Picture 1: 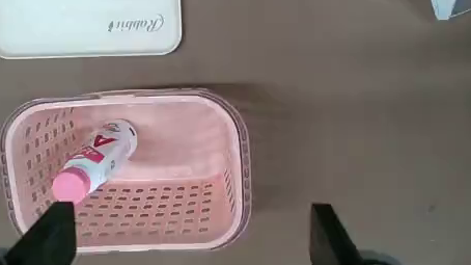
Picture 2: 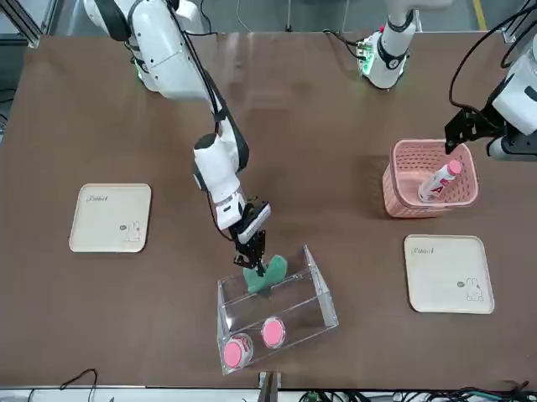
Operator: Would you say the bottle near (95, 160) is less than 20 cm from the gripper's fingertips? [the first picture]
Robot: nope
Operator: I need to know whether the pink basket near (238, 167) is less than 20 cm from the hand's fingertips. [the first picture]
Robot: nope
